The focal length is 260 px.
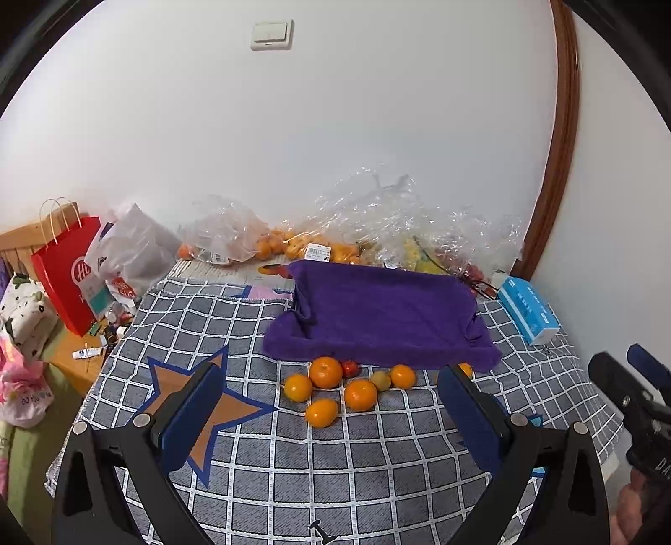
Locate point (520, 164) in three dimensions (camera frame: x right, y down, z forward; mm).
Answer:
(519, -350, 503)

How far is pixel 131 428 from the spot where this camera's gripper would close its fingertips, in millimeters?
99

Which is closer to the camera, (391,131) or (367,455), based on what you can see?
(367,455)

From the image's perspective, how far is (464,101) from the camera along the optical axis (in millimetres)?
424

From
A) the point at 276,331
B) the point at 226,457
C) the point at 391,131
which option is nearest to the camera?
the point at 226,457

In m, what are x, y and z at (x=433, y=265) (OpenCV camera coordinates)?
(0.223, -0.057, 0.536)

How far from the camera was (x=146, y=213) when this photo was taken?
55.6 cm

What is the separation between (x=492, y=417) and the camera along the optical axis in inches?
2.58

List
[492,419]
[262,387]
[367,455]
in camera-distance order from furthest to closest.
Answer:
1. [262,387]
2. [367,455]
3. [492,419]

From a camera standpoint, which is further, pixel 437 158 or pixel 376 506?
pixel 437 158

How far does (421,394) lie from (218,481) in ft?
0.90

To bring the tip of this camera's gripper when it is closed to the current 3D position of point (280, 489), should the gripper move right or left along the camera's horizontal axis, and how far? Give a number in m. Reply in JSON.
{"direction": "left", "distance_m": 0.051}

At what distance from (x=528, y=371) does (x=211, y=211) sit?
0.62m

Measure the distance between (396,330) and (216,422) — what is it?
0.30 meters

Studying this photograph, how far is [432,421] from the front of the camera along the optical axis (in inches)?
11.26

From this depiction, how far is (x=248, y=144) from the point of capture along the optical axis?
487mm

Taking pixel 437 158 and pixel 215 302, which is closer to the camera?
pixel 215 302

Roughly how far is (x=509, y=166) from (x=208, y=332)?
79.3cm

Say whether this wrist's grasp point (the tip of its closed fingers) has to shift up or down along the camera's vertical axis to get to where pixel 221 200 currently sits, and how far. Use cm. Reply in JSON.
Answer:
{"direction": "up", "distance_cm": 19.1}

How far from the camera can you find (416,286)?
0.51 m

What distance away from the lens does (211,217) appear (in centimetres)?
39.4

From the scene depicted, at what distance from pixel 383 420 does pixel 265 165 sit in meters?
0.55

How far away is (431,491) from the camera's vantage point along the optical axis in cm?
20.4

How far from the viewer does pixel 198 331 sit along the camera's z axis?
1.185ft

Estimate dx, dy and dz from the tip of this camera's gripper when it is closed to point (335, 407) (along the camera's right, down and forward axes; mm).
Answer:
(5, 99, 147)

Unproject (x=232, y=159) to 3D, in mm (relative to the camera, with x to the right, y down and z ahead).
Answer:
(-226, -301, 506)

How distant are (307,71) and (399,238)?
427mm
